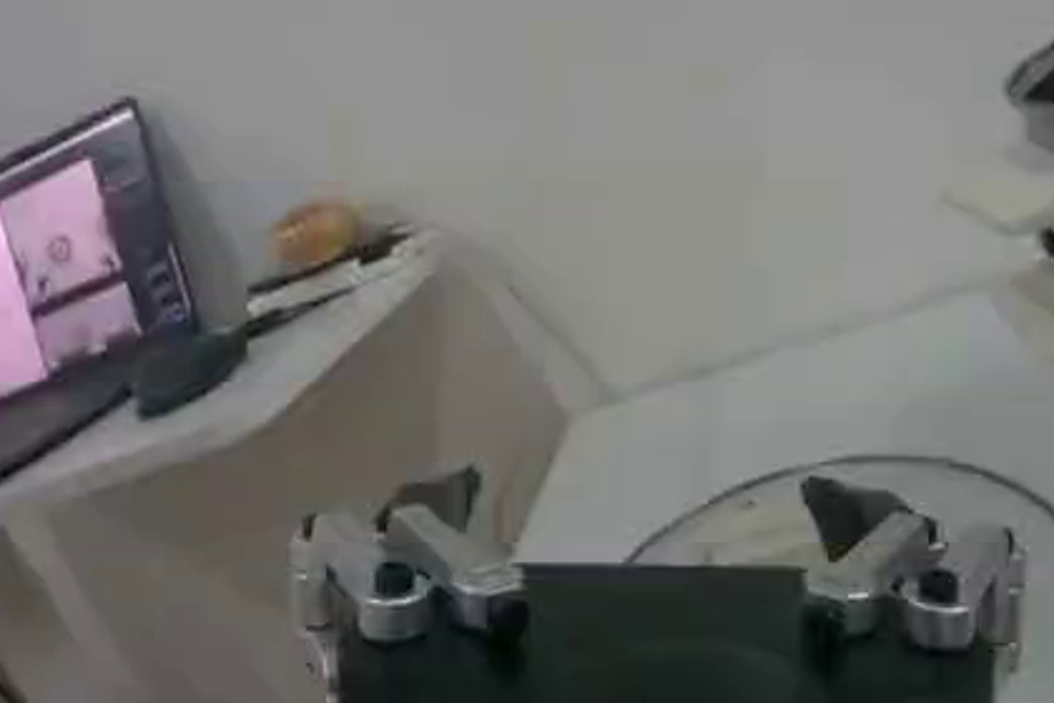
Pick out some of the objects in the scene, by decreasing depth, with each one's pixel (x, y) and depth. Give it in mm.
1. orange round object: [312, 234], 722 mm
2. black computer mouse: [184, 370], 576 mm

